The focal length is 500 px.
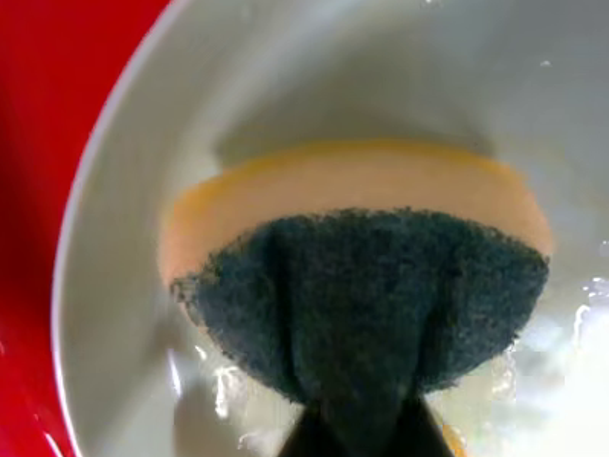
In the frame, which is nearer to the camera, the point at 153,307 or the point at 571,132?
the point at 571,132

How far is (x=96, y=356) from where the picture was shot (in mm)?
103

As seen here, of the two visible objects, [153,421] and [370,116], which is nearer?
[370,116]

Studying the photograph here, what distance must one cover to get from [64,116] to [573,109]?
89 mm

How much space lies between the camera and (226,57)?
82mm

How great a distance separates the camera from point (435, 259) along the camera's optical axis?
82mm

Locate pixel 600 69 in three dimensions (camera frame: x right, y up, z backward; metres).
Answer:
(0.049, 0.026, -0.076)

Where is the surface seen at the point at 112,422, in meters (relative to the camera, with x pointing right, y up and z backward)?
(-0.039, -0.040, -0.108)

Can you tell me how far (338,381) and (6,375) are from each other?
0.258 ft

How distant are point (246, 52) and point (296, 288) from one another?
0.039 metres

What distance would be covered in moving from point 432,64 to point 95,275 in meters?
0.072

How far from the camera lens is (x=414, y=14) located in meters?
0.076

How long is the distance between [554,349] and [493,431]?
2.4 centimetres

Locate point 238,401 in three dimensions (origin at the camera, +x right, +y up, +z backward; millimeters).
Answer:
(-14, -37, -110)

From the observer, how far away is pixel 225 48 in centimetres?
8.1

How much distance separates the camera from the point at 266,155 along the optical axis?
3.53 inches

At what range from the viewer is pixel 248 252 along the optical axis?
8.4 centimetres

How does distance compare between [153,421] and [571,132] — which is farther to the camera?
[153,421]

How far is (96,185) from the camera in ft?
0.298

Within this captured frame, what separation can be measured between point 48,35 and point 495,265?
3.34 inches

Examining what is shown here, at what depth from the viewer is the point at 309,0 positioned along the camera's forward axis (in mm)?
77
